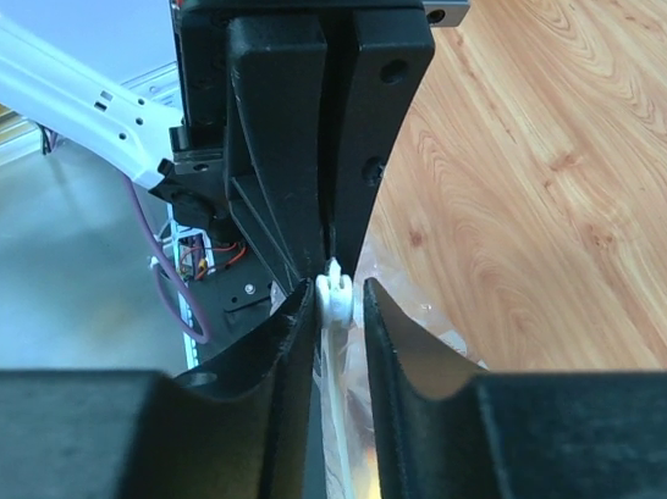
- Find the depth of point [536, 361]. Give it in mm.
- 402 mm
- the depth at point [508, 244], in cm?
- 44.9 cm
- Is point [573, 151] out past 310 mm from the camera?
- Yes
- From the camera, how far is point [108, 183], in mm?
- 620 mm
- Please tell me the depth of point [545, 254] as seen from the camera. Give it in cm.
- 43.6 cm
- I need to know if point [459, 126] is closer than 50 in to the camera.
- Yes
